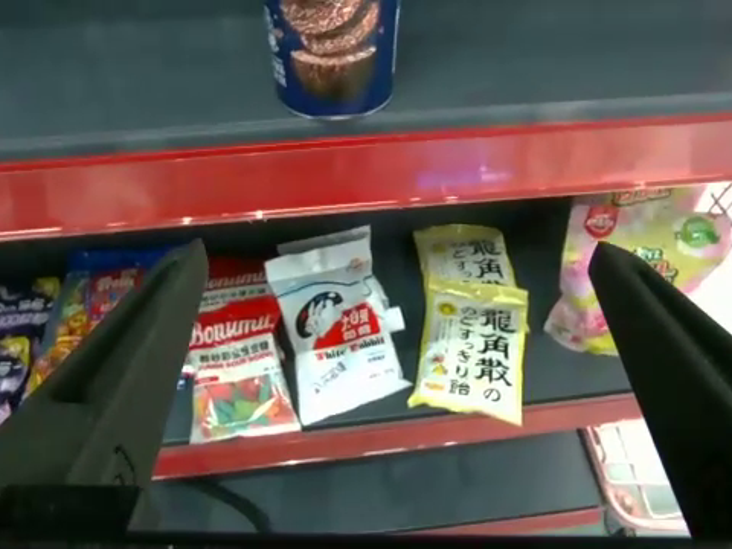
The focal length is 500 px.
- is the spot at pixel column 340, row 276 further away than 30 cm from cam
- Yes
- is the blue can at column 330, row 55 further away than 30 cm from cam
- No
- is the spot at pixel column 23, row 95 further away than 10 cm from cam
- Yes
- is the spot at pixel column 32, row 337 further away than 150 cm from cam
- No
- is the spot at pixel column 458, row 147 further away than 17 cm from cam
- Yes
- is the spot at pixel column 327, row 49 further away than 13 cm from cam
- Yes
